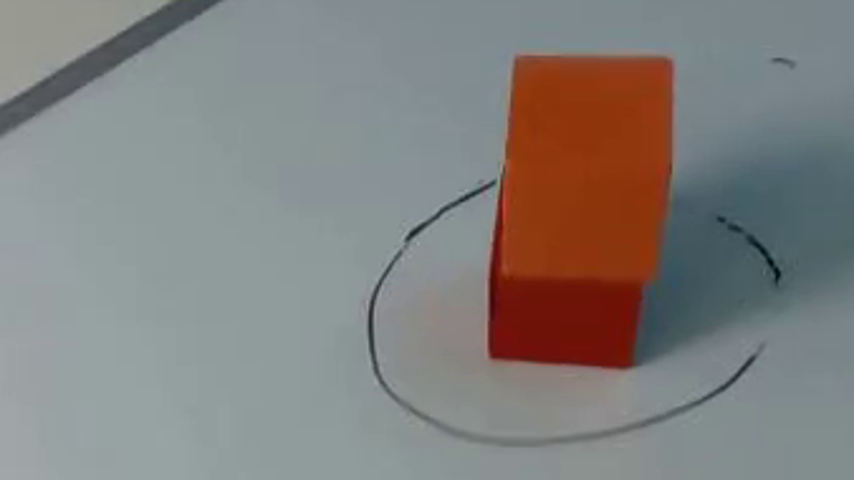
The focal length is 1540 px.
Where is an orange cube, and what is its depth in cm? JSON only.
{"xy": [589, 165], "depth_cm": 47.3}
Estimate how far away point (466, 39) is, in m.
0.659
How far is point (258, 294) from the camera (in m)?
0.578
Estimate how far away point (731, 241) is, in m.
0.569
